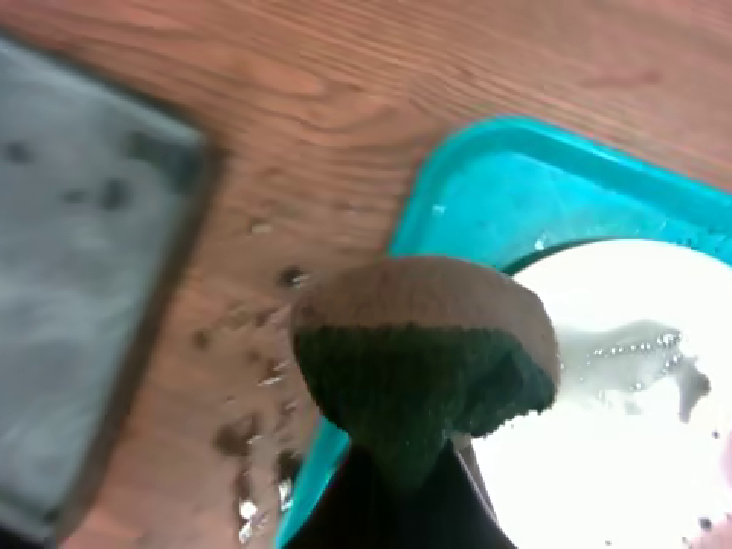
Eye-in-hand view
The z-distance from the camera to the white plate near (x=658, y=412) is 248 mm.
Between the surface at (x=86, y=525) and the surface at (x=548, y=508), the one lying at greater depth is the surface at (x=86, y=525).
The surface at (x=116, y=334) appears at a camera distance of 287 mm.
